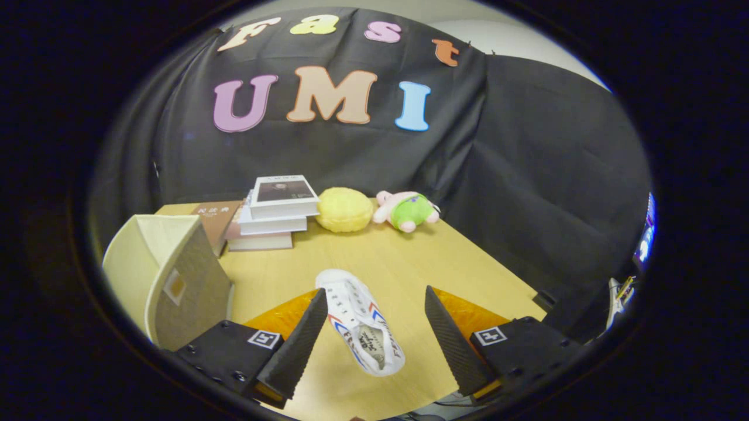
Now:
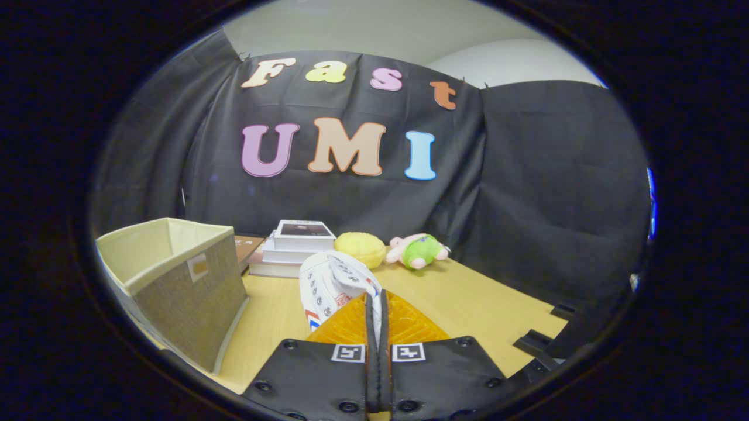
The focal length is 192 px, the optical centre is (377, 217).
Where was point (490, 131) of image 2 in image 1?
[490, 93]
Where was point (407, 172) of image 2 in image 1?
[398, 121]
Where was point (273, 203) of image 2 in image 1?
[248, 158]
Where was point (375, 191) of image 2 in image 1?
[361, 140]
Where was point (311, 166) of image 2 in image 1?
[290, 116]
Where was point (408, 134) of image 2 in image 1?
[402, 84]
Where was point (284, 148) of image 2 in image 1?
[260, 100]
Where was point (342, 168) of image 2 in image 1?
[325, 116]
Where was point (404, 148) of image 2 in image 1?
[396, 97]
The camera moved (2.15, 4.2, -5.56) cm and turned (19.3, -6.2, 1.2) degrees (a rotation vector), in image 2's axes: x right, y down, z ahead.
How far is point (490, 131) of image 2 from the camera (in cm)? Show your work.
Match in image 1: (490, 93)
Lens distortion: too large to triangulate
Depth by eye ≈ 88.8 cm
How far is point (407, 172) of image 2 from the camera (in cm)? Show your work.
Match in image 1: (398, 121)
Lens distortion: too large to triangulate
Depth by eye ≈ 89.8 cm
